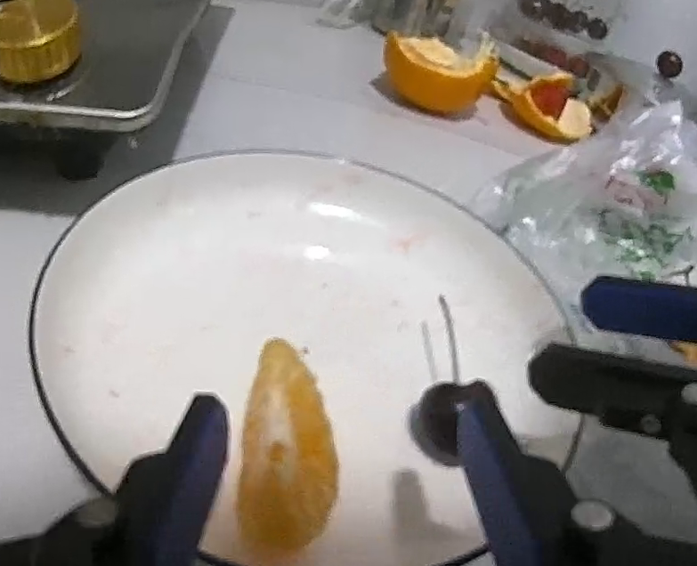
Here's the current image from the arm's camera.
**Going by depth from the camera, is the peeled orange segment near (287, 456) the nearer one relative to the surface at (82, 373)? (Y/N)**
Y

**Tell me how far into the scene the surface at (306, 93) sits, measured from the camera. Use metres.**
0.389m

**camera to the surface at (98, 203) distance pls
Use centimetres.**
18.4cm

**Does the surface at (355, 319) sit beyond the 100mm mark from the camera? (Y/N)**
Y

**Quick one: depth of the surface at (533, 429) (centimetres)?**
17.0cm

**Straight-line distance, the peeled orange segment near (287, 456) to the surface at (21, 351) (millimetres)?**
112mm

